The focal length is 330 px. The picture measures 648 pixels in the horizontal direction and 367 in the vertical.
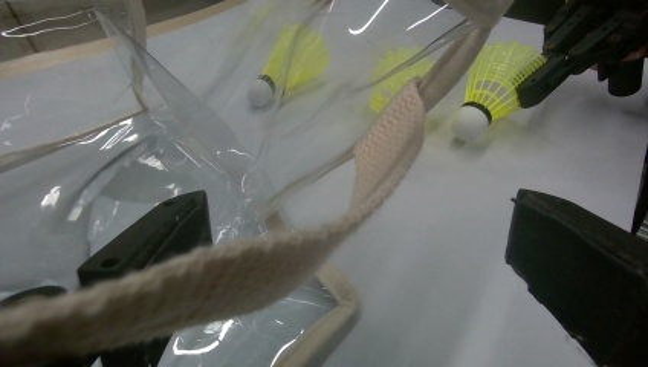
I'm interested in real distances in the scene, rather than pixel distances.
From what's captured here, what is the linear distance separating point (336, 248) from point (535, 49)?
232mm

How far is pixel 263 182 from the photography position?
0.229m

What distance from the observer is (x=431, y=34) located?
1.482 feet

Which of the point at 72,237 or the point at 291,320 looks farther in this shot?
the point at 72,237

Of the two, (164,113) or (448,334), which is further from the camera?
(164,113)

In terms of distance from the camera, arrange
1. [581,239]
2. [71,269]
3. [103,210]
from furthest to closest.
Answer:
[103,210]
[71,269]
[581,239]

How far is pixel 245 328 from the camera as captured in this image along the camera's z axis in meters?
0.150

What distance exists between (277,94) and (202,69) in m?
0.115

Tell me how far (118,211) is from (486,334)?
8.59 inches

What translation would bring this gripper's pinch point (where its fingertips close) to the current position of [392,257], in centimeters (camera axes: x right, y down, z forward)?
(2.9, 3.6, 7.5)

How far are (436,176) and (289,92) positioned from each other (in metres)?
0.163

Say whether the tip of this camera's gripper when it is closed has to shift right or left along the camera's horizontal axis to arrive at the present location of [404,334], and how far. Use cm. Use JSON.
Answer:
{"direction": "right", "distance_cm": 2.8}

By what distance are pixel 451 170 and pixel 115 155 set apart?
9.82 inches

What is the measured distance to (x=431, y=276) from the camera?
0.591 ft

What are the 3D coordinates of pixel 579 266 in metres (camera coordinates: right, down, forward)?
(0.054, 0.018, 0.069)

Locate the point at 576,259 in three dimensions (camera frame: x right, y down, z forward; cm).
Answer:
(5.4, 1.6, 7.0)

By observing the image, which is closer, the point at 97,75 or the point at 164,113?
the point at 164,113

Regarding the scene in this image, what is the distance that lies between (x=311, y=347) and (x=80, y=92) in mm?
321

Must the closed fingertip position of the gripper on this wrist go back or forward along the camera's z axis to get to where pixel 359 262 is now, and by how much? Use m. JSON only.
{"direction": "forward", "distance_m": 0.073}

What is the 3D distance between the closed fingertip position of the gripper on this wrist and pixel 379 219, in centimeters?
10.1

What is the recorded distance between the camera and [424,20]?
0.491 meters

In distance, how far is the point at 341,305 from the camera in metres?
0.157

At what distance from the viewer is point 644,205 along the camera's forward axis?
22.8 centimetres

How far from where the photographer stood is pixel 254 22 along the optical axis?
466 mm

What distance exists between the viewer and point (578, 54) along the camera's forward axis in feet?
0.803

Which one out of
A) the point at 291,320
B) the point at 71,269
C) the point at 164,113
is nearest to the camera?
the point at 291,320

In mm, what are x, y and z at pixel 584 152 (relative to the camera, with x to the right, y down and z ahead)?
(214, -25, 269)
